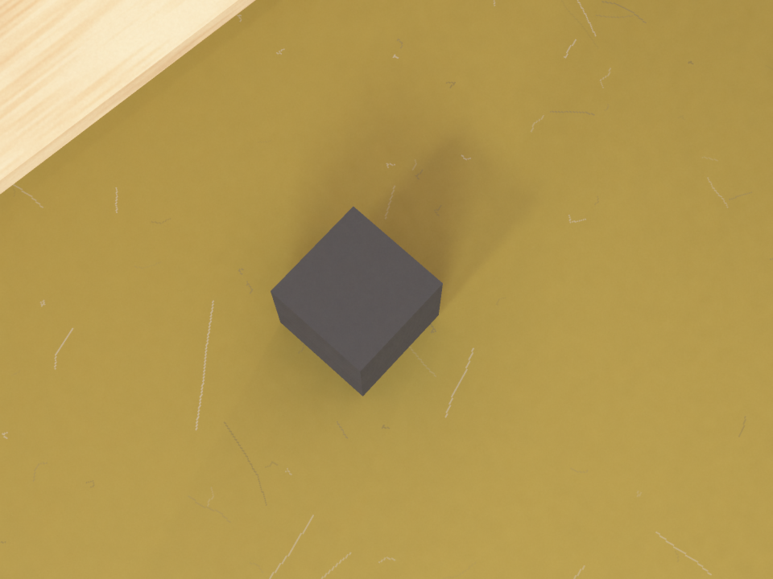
* **camera range to the spot at 382,162:** 32.6 centimetres.
* **the spot at 630,559 camera distance:** 29.8 centimetres.
* **depth of the block seen at 357,300:** 28.8 centimetres.
* **the spot at 554,474 depth (from camera):** 30.4 centimetres.
* **the spot at 179,14 distance from lens:** 33.1 centimetres.
